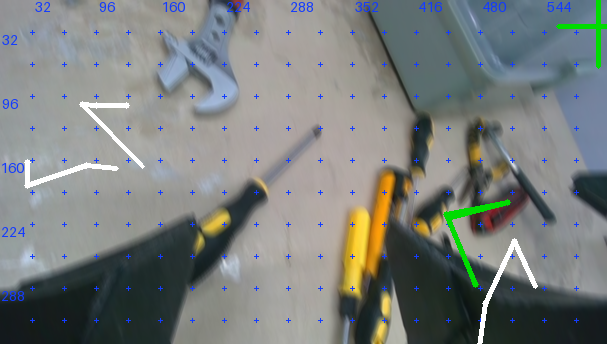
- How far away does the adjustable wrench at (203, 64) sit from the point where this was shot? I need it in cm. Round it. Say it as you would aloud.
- twenty-seven centimetres
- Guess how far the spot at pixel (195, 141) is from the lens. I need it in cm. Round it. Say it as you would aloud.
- twenty-six centimetres
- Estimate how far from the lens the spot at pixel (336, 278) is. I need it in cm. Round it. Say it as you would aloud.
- twenty-eight centimetres
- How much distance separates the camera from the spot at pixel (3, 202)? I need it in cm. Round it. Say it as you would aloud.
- eighteen centimetres
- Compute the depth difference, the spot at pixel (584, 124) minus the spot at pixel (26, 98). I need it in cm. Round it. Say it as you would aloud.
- forty-six centimetres
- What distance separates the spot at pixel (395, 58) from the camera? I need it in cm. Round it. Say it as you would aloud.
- forty-one centimetres
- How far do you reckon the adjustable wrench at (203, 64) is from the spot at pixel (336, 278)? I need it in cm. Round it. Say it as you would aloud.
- twenty-two centimetres
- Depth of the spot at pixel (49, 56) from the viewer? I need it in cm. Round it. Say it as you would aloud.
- twenty-two centimetres
